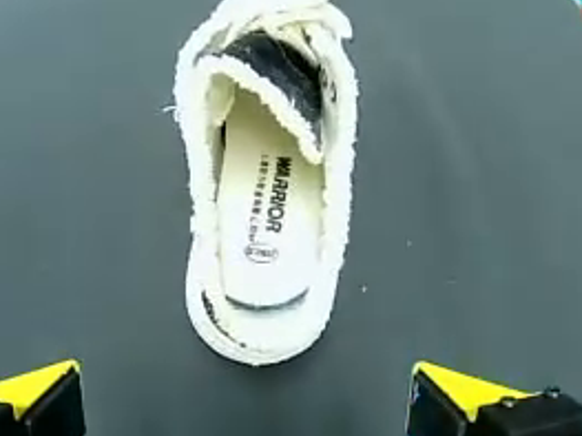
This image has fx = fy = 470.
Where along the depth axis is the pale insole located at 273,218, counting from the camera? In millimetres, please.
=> 250
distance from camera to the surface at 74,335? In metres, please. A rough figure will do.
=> 0.23
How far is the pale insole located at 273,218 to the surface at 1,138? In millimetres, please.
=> 201
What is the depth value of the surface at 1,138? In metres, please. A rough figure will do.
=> 0.28
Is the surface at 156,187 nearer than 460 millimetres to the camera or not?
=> yes
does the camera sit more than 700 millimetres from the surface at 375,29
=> no
